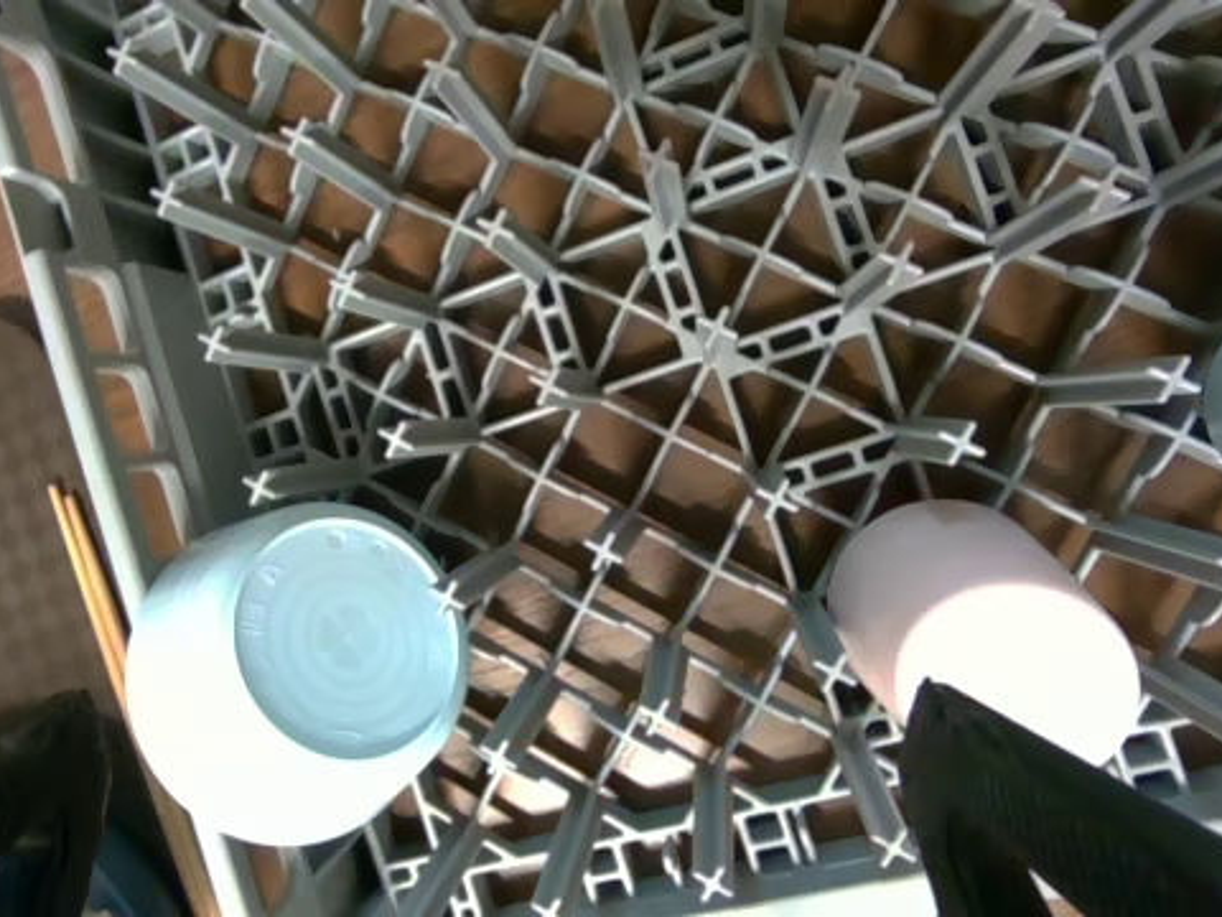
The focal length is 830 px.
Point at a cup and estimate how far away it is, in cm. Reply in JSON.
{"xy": [963, 612], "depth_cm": 21.4}
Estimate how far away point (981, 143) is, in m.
0.29
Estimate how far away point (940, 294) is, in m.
0.30
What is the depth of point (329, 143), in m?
0.28
